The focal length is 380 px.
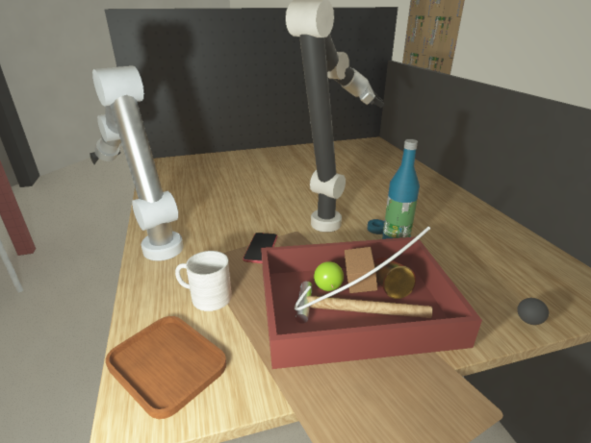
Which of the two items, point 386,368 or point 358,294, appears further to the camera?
point 358,294

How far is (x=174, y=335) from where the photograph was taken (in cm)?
78.1

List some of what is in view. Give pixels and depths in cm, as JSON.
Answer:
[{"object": "ball", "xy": [532, 310], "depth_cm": 78.7}, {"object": "tray", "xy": [166, 365], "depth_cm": 71.6}, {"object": "bottle", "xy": [402, 196], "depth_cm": 97.6}, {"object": "hammer", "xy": [357, 306], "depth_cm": 82.9}]

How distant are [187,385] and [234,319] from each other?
0.588 feet

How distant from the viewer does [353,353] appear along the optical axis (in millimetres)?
721

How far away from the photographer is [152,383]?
0.681m

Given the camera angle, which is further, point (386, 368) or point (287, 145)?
point (287, 145)

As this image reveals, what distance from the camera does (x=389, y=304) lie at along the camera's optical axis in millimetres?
828

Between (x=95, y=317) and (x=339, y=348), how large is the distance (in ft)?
5.195

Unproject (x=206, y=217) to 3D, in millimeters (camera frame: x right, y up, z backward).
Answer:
(-286, 12, -1223)

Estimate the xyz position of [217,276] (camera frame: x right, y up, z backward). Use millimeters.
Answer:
(-168, -117, -812)

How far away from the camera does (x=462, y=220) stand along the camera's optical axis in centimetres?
120.7

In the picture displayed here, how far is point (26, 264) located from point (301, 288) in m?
2.109

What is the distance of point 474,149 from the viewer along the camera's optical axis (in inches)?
52.51

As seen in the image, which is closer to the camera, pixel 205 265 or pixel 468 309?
pixel 468 309

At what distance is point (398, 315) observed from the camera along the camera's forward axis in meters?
0.833

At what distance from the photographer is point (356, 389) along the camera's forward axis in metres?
0.676

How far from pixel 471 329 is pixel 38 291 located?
2.157 m
